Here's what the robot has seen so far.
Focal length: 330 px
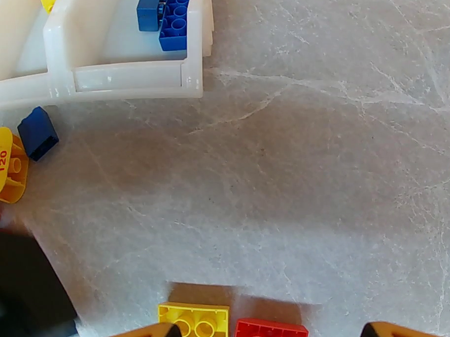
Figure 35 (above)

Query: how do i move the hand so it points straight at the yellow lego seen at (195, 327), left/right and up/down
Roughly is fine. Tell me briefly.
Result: Just 2 inches left and 4 inches down.
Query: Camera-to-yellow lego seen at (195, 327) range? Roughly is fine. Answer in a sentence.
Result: I'd say 8 inches.
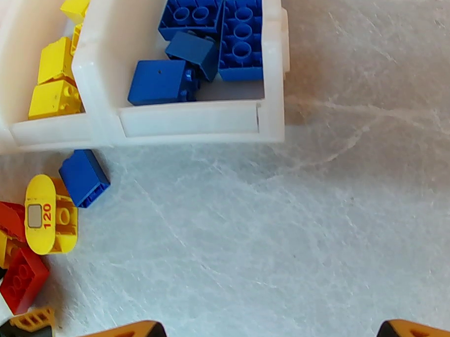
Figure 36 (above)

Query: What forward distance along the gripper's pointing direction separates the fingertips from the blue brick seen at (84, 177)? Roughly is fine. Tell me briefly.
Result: 6 inches in the pointing direction.
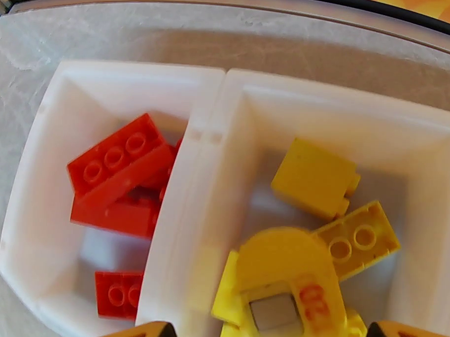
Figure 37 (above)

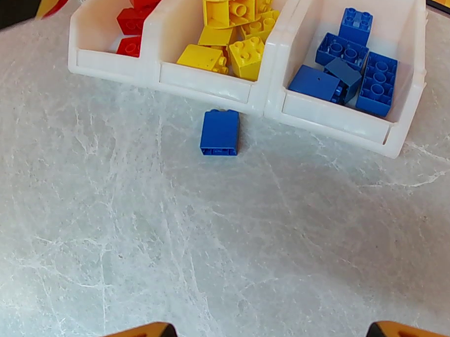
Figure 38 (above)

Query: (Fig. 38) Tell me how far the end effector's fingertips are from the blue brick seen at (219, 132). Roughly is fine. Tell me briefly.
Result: roughly 9 inches
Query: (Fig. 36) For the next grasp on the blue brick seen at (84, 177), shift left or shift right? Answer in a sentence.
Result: The answer is left.
